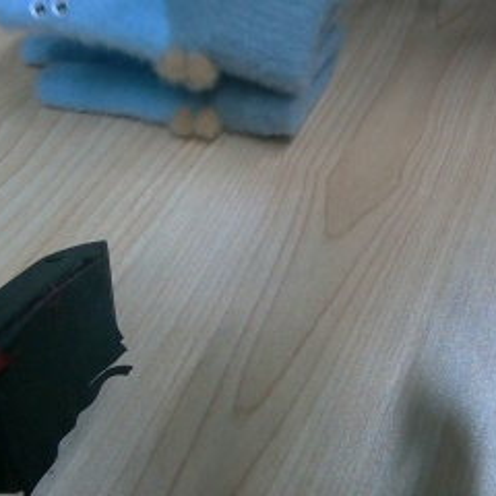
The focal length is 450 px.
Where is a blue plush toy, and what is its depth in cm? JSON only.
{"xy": [203, 67], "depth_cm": 14.7}
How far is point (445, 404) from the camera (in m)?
0.113
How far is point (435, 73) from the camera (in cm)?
18.6
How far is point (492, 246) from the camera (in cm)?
14.0
